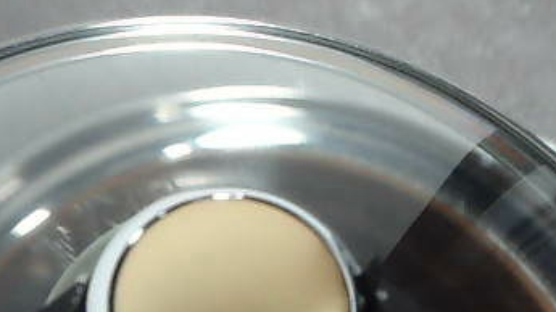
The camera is 0.344 m above the table.
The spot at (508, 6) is 0.000 m above the table.
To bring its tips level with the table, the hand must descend 0.219 m.
